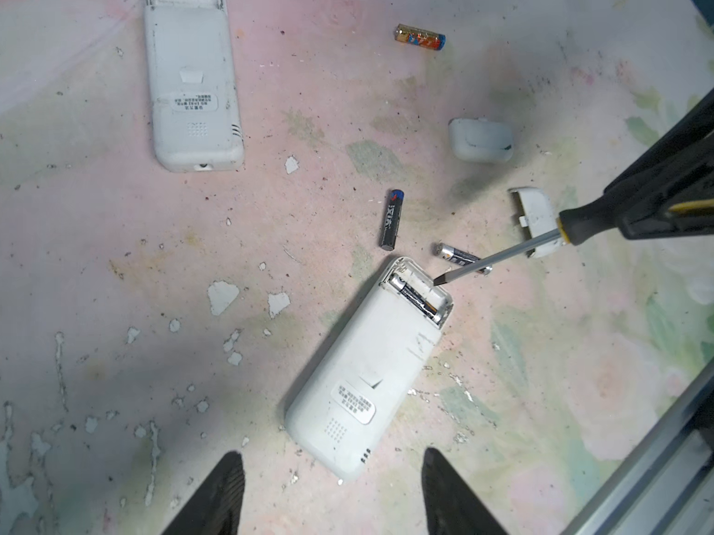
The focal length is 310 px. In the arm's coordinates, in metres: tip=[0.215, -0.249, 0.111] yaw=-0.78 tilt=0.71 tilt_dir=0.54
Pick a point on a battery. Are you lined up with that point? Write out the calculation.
Battery: pixel (395, 202)
Where the gripper would land, going straight down: (292, 414)
Offset right in the image: about 0.072 m
Offset up in the image: about 0.133 m
Image right, in the arm's axes = (cos(yaw), sin(yaw)) = (cos(-0.78), sin(-0.78)) = (0.711, -0.703)
Image up, in the arm's axes = (-sin(yaw), cos(yaw)) = (0.703, 0.711)
Move = offset right * image right + offset up * image up = 0.072 * (0.711, -0.703) + 0.133 * (0.703, 0.711) = (0.145, 0.044) m
Target = tip + move = (0.215, -0.249) + (0.145, 0.044) = (0.360, -0.205) m
Distance to move = sqrt(0.145^2 + 0.044^2) = 0.152 m
Lined up (within 0.02 m)? 0.152 >= 0.02, so no
